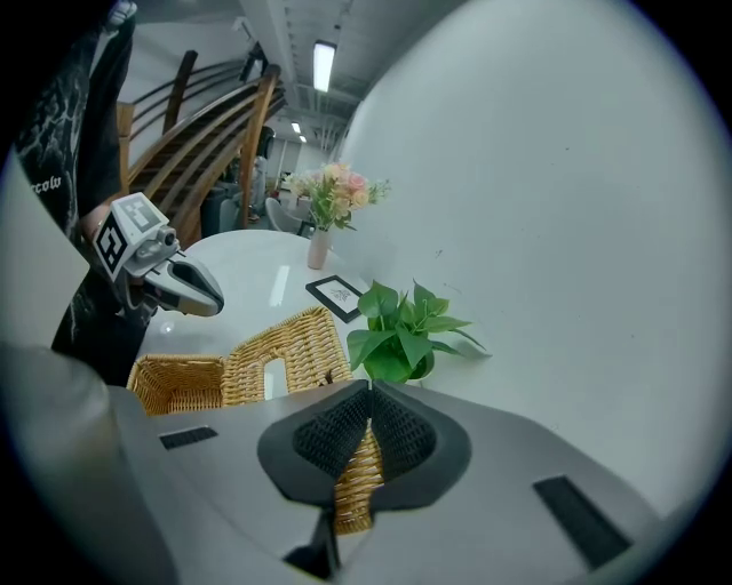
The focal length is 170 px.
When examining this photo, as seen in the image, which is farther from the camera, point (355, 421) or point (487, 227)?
point (487, 227)

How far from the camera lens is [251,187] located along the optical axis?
7.927ft

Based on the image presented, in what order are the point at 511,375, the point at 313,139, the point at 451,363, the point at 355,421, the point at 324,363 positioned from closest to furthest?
the point at 355,421 → the point at 324,363 → the point at 511,375 → the point at 451,363 → the point at 313,139

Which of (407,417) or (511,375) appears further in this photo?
(511,375)

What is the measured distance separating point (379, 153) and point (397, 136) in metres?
0.17

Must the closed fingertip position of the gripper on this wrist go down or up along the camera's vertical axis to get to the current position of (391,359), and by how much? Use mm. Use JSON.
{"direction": "down", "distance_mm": 21}

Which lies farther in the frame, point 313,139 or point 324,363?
point 313,139

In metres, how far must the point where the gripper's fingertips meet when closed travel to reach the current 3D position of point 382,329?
0.13

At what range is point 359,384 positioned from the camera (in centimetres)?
10.1

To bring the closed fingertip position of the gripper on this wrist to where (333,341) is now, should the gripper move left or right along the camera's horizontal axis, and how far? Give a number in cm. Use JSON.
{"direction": "left", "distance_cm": 2.6}

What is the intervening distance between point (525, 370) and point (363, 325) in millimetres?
329

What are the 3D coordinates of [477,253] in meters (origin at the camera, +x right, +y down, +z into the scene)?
(0.172, -0.069, 0.252)

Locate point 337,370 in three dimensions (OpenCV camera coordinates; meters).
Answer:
(-0.027, 0.061, 0.132)

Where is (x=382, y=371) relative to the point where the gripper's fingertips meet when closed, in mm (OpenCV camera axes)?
(19, 28, 66)

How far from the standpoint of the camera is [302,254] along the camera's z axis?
59.6 cm

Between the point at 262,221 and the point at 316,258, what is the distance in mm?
3393

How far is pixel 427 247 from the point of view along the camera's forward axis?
365mm

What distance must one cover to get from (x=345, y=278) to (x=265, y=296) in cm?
25.3

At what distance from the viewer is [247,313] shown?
1.055 ft

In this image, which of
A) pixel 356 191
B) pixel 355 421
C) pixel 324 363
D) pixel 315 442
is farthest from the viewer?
pixel 356 191

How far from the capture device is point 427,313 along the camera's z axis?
0.25 metres

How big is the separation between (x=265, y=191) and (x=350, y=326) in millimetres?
4510

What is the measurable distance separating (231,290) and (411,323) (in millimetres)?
410

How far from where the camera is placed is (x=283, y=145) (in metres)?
3.21

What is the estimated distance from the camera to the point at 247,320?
30.9 centimetres

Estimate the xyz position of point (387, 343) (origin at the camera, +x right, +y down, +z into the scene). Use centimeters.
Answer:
(1.9, 5.8, 20.4)

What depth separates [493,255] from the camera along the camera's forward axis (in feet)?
0.74
